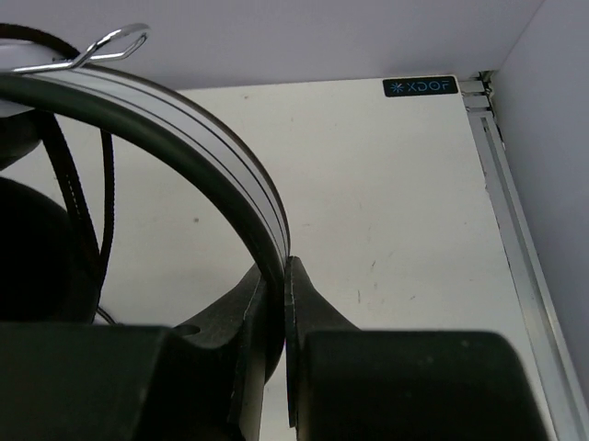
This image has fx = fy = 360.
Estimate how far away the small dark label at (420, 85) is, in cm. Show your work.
Real size ≈ 11.1 cm
Edge pixels: (384, 88), (457, 84)
Apparent size = √((457 − 384)² + (88 − 84)²) = 73 px
Depth = focal length × real size / apparent size = 360 × 11.1 / 73 = 54.7 cm
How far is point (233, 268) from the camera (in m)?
0.452
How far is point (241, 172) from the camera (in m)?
0.117
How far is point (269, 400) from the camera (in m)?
0.104
